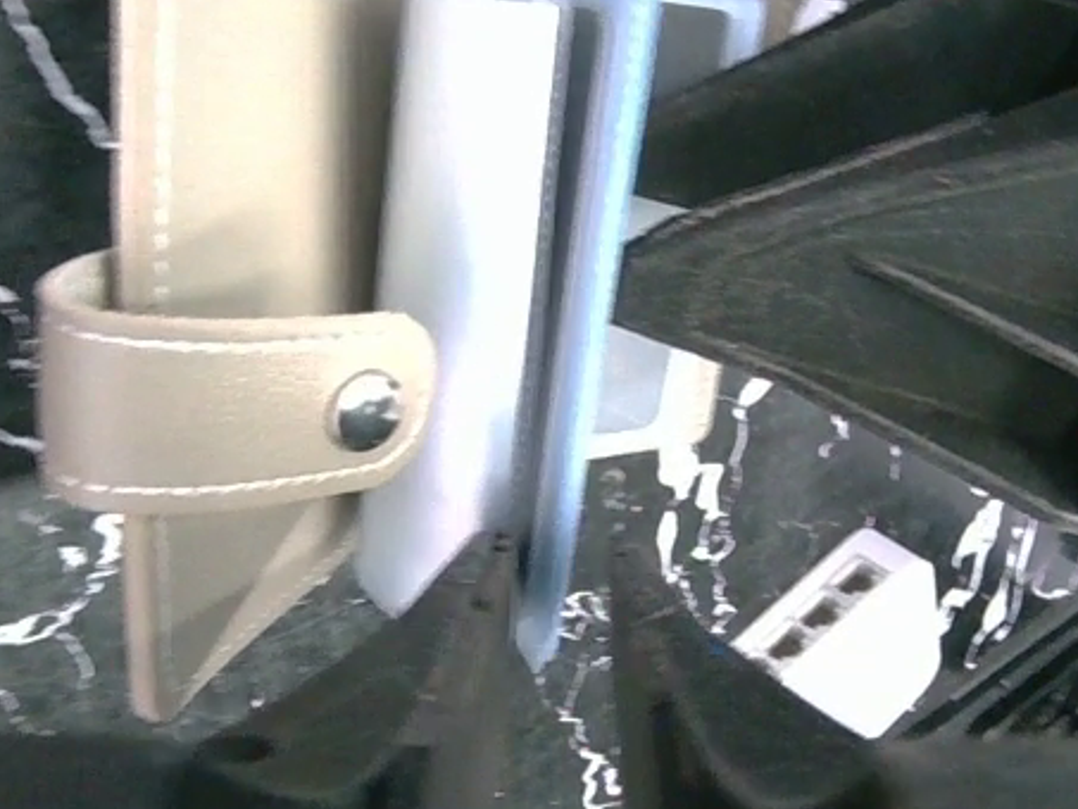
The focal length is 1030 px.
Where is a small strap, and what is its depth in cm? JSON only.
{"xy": [186, 403], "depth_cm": 10.9}
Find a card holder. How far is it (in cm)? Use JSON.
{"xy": [222, 348], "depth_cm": 10.9}
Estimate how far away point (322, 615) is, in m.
0.210
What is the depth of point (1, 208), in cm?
14.4
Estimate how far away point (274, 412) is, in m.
0.114
